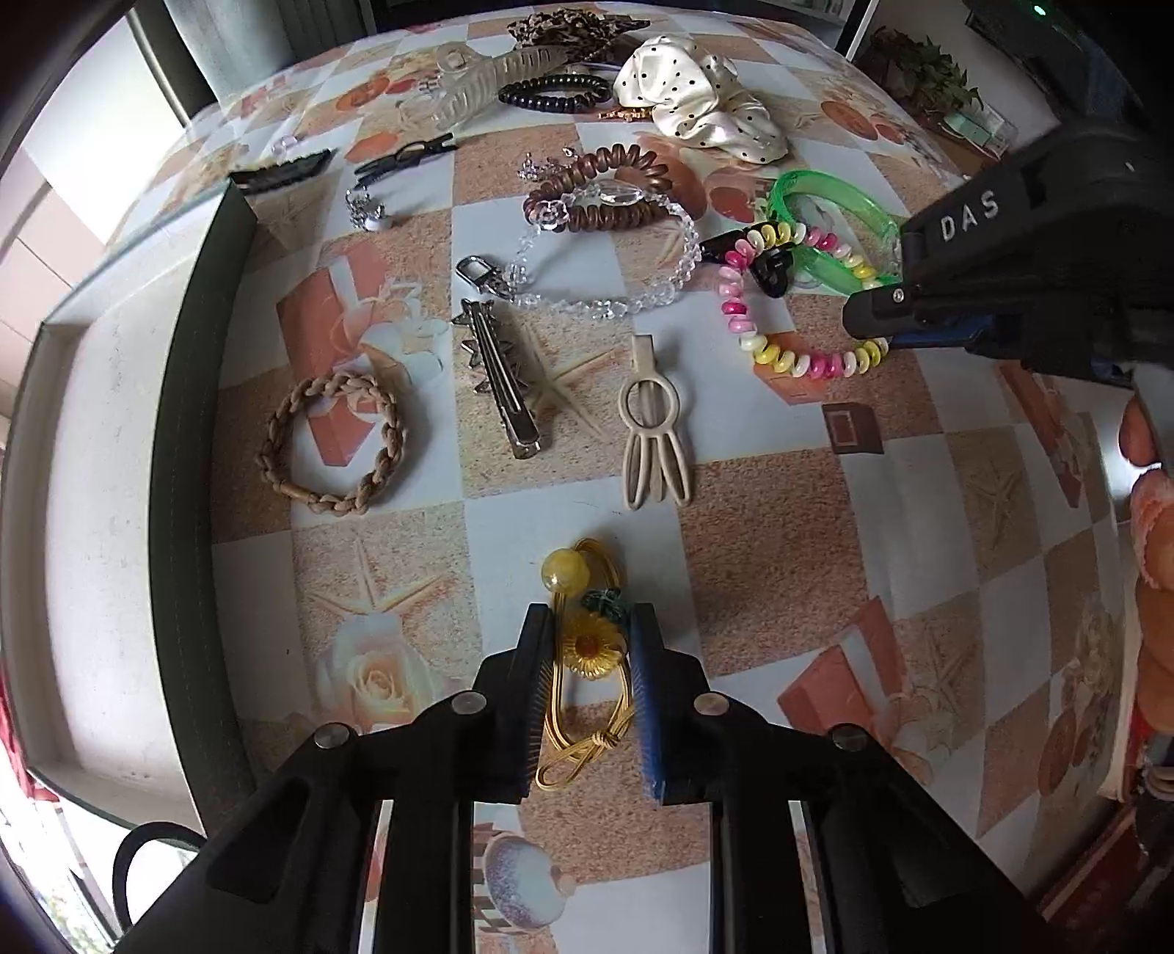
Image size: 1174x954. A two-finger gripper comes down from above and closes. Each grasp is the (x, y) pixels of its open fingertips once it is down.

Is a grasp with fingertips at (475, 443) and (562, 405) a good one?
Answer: Yes

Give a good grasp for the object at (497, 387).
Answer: [[454, 387], [546, 351]]

